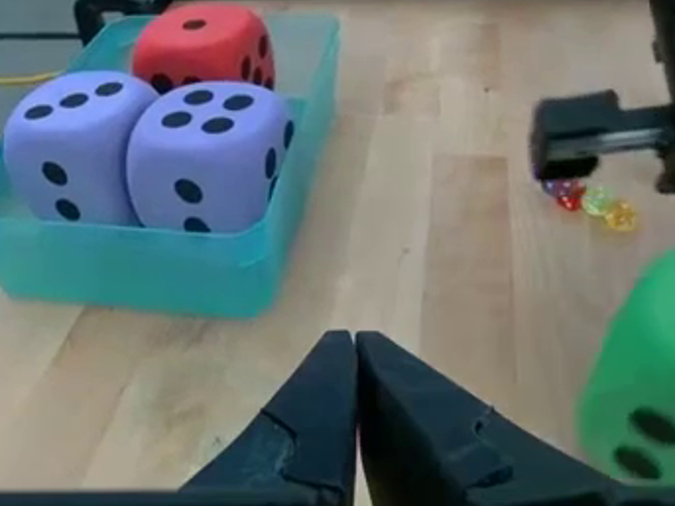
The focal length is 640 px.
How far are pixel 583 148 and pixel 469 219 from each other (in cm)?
11.8

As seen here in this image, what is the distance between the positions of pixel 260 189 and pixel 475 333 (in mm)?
134

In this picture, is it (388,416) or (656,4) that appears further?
(656,4)

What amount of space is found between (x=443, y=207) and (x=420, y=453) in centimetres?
34.3

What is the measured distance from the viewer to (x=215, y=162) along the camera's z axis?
32.3cm

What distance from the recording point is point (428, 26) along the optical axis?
23.45 inches

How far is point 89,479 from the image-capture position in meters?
0.279

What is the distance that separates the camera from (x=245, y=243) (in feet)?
1.005

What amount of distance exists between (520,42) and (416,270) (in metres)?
0.297

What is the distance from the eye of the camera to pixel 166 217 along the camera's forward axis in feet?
1.133

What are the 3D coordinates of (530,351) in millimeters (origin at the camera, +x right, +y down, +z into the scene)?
(94, 48, 321)

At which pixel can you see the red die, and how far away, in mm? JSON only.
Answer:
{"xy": [205, 46], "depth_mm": 403}

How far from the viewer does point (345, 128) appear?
1.559ft

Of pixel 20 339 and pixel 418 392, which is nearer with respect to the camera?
pixel 418 392

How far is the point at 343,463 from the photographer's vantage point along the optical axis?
0.212 feet

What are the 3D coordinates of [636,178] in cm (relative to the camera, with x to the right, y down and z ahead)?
(18.8, -4.8, 41.5)

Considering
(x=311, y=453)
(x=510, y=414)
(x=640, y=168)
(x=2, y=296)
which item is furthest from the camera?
(x=640, y=168)

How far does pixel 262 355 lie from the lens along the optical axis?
0.326 m
